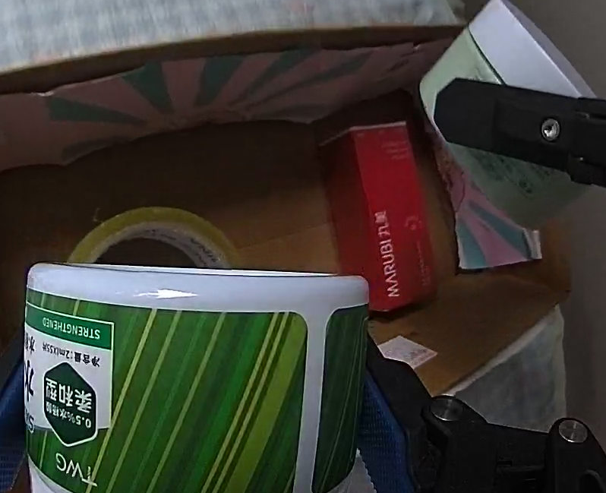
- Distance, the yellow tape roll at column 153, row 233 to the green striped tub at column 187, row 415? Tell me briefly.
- About 16.5 cm apart.
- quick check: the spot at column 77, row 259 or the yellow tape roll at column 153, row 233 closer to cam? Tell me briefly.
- Looks like the spot at column 77, row 259.
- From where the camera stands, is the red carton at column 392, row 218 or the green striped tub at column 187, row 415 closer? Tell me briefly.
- It looks like the green striped tub is nearer.
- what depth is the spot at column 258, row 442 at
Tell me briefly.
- Roughly 6.7 cm from the viewpoint.
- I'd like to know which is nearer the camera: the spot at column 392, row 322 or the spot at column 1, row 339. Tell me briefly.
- The spot at column 1, row 339, by the look of it.
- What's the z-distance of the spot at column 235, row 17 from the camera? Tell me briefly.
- I'd say 27.2 cm.
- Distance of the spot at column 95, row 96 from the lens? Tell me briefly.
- It's about 16.4 cm away.
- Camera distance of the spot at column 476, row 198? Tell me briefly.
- About 29.7 cm.
